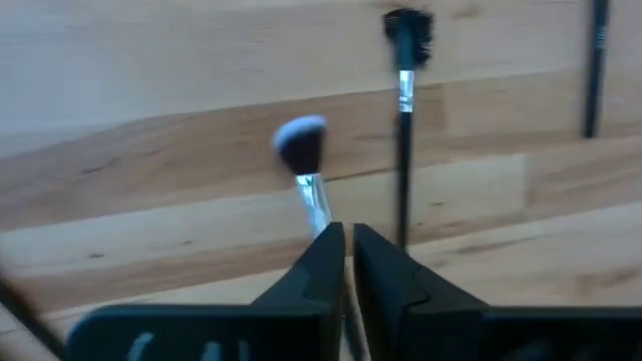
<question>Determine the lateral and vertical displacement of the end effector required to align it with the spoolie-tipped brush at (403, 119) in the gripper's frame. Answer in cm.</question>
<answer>right by 3.1 centimetres / up by 2.9 centimetres</answer>
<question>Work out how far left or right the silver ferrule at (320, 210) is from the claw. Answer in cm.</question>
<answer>left by 1.2 centimetres</answer>
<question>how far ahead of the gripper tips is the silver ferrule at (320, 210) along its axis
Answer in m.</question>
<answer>0.061 metres</answer>
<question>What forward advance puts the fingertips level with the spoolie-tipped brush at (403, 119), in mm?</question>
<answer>73 millimetres</answer>
